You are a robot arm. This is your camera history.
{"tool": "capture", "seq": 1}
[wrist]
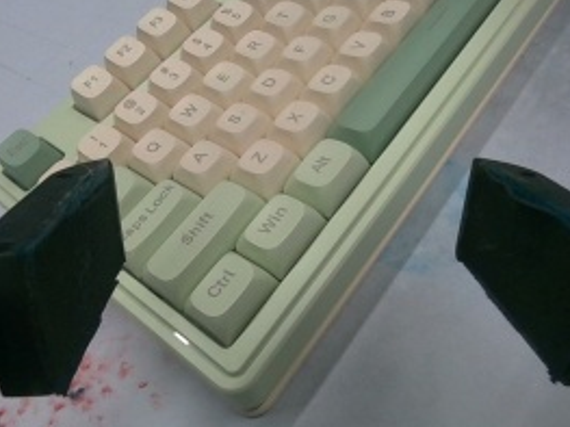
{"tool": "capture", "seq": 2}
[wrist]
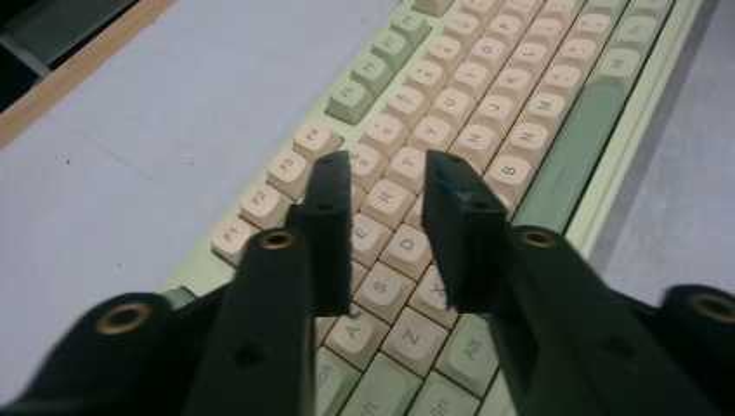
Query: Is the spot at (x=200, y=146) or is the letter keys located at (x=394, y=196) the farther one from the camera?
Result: spot at (x=200, y=146)
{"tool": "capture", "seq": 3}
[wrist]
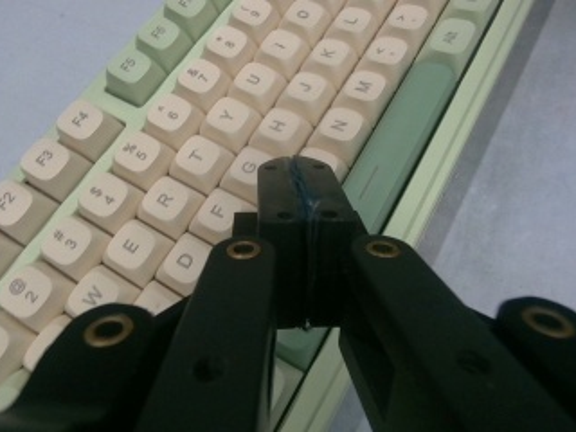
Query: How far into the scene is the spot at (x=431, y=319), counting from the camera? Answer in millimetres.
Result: 61
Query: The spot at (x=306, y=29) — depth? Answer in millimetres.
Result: 155
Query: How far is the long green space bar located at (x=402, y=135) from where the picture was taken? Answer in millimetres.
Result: 133
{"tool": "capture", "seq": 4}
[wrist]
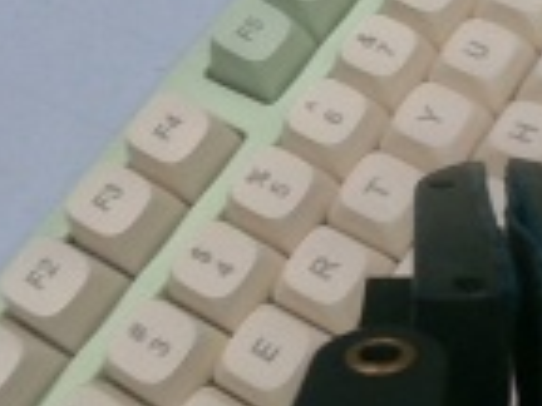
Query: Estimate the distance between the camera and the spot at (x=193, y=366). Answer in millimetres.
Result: 151
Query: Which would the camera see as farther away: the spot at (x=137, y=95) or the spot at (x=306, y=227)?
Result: spot at (x=137, y=95)
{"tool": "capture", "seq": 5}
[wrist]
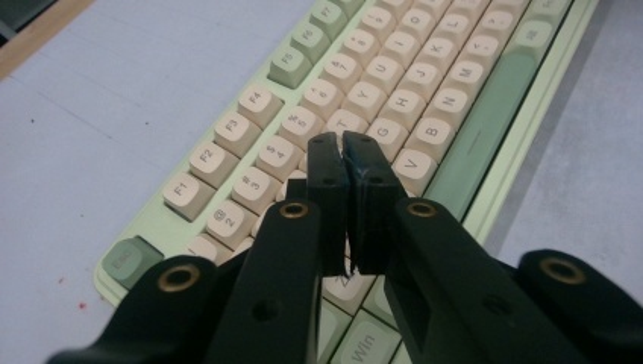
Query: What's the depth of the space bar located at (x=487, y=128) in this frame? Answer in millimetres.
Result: 144
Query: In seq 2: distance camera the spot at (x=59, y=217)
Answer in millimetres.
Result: 239
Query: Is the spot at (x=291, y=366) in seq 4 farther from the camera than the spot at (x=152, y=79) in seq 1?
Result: no
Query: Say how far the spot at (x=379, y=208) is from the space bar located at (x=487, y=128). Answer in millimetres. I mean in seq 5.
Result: 88
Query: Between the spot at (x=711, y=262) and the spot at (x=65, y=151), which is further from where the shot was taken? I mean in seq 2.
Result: spot at (x=65, y=151)
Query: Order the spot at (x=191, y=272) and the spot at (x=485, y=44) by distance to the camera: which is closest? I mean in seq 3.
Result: spot at (x=191, y=272)
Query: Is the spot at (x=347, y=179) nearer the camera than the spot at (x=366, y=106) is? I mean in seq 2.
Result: yes
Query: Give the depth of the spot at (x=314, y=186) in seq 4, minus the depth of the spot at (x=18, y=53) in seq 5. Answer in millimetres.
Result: -159
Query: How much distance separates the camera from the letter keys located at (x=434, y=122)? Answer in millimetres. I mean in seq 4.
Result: 162
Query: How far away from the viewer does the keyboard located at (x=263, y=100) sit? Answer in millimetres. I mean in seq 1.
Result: 163
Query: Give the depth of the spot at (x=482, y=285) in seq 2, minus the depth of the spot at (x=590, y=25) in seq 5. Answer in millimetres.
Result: -105
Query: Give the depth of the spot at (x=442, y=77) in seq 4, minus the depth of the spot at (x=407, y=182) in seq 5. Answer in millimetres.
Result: 31
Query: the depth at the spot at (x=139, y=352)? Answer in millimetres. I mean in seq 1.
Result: 154
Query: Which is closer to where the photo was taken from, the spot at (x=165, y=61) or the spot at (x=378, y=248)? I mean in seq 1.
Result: spot at (x=378, y=248)
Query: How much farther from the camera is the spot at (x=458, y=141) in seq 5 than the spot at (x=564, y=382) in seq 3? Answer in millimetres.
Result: 92
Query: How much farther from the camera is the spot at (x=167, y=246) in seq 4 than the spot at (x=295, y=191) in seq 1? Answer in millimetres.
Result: 28
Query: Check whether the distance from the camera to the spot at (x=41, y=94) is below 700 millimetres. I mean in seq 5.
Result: yes
